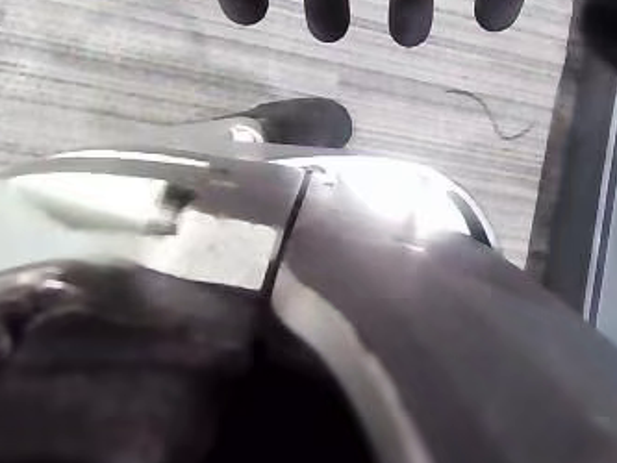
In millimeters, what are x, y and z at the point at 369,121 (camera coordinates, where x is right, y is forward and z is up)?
(65, 584, 117)

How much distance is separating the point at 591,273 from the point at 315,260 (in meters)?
0.453

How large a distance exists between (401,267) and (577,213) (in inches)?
19.43

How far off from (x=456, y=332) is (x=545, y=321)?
0.070 ft

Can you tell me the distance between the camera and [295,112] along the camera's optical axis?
0.572 m

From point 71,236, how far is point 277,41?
431mm

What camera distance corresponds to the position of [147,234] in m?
0.168

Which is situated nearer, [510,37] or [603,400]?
[603,400]

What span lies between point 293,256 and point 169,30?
0.483 meters

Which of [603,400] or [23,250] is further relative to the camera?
[23,250]

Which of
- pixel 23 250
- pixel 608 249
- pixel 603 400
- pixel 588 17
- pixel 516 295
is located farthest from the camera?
pixel 608 249

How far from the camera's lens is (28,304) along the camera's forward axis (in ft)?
0.390

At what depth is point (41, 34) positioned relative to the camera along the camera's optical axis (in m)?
0.540

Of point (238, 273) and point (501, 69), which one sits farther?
point (501, 69)

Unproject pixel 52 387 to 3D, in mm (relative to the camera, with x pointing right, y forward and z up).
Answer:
(-42, 106, -26)

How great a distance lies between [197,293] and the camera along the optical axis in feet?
0.443

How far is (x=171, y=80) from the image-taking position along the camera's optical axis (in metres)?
0.559

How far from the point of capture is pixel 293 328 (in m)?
0.114

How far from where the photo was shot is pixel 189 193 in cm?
17.8

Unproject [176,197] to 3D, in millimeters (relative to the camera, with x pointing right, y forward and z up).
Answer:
(-39, 178, 11)

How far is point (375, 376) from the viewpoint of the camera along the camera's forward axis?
0.103 m

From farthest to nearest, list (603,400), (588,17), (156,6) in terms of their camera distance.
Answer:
(156,6) > (603,400) > (588,17)

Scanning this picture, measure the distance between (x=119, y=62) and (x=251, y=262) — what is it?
18.75 inches
